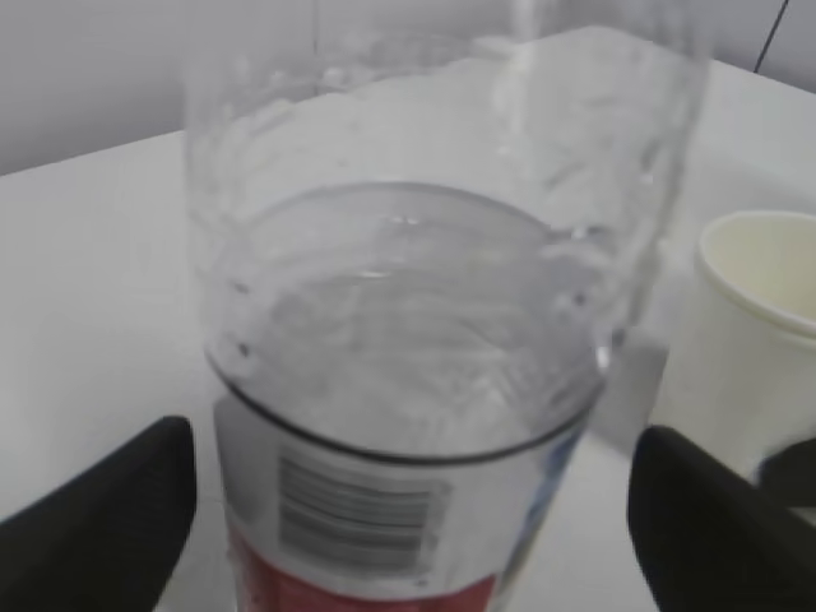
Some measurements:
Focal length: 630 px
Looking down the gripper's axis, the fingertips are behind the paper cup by 64 mm.
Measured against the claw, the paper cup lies right.
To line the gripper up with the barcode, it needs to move 9 mm left.
